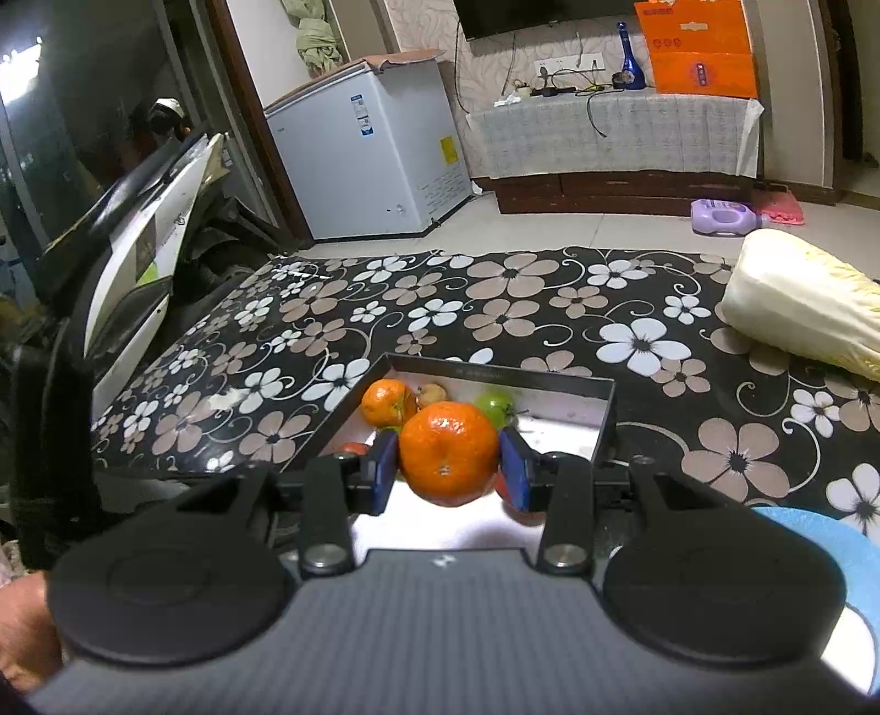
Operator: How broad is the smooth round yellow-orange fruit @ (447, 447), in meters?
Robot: approx. 0.032m
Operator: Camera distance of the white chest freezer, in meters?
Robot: approx. 1.676m
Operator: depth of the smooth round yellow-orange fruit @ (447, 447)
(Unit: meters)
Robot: approx. 0.125m
